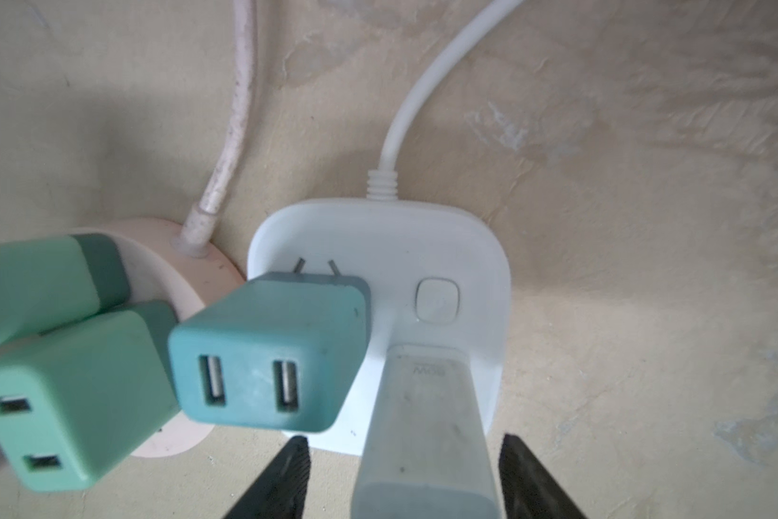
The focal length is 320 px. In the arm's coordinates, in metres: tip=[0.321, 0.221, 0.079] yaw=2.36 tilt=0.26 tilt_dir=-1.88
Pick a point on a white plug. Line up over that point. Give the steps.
White plug: pixel (423, 489)
Going straight down, the gripper lands at: (401, 460)
Error right in the picture ≈ 0.008 m
Error up in the picture ≈ 0.016 m (measured in the arm's xy plane; from this camera angle, the point appears below the landing spot)
Picture right, in the arm's axes = (cos(yaw), sin(yaw)) = (cos(2.36), sin(2.36)) = (-0.710, 0.704)
Picture up, in the arm's axes = (-sin(yaw), cos(yaw)) = (-0.704, -0.710)
Move = error right × picture right + error up × picture up = 0.008 × (-0.710, 0.704) + 0.016 × (-0.704, -0.710) = (-0.017, -0.006) m
Goal = tip + move = (0.321, 0.221) + (-0.017, -0.006) = (0.304, 0.215) m
Length of the move = √((-0.017)² + (-0.006)²) = 0.018 m
Lined up before the move (within 0.02 m)? 0.018 < 0.02, so yes
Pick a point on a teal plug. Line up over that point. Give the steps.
Teal plug: pixel (261, 351)
Going straight down, the gripper lands at: (401, 460)
Error right in the picture ≈ -0.030 m
Error up in the picture ≈ 0.038 m
Picture right, in the arm's axes = (cos(yaw), sin(yaw)) = (cos(2.36), sin(2.36)) = (-0.710, 0.704)
Picture up, in the arm's axes = (-sin(yaw), cos(yaw)) = (-0.704, -0.710)
Move = error right × picture right + error up × picture up = -0.030 × (-0.710, 0.704) + 0.038 × (-0.704, -0.710) = (-0.005, -0.048) m
Goal = tip + move = (0.321, 0.221) + (-0.005, -0.048) = (0.316, 0.173) m
Length of the move = √((-0.005)² + (-0.048)²) = 0.048 m
Lined up before the move (within 0.02 m)? 0.048 ≥ 0.02, so no
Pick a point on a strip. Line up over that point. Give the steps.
Strip: pixel (448, 242)
Going straight down, the gripper lands at: (401, 460)
Error right in the picture ≈ 0.012 m
Error up in the picture ≈ 0.056 m
Picture right, in the arm's axes = (cos(yaw), sin(yaw)) = (cos(2.36), sin(2.36)) = (-0.710, 0.704)
Picture up, in the arm's axes = (-sin(yaw), cos(yaw)) = (-0.704, -0.710)
Move = error right × picture right + error up × picture up = 0.012 × (-0.710, 0.704) + 0.056 × (-0.704, -0.710) = (-0.048, -0.031) m
Goal = tip + move = (0.321, 0.221) + (-0.048, -0.031) = (0.273, 0.190) m
Length of the move = √((-0.048)² + (-0.031)²) = 0.057 m
Lined up before the move (within 0.02 m)? 0.057 ≥ 0.02, so no
